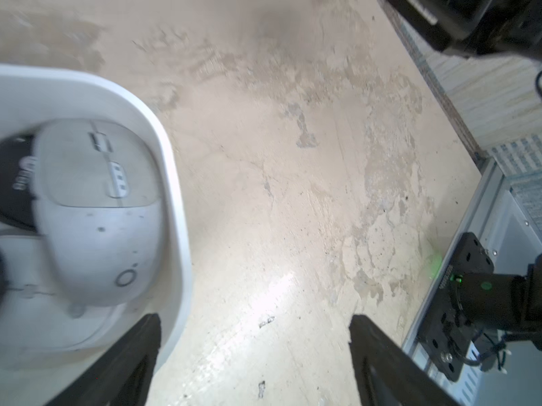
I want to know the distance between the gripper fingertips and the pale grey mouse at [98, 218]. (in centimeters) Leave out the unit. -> 9.8
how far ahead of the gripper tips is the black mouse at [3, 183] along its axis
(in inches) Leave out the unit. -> 2.2
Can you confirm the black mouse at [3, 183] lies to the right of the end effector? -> no
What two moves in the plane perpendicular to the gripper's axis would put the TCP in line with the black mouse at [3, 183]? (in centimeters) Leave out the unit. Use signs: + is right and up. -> -14.3, 3.7
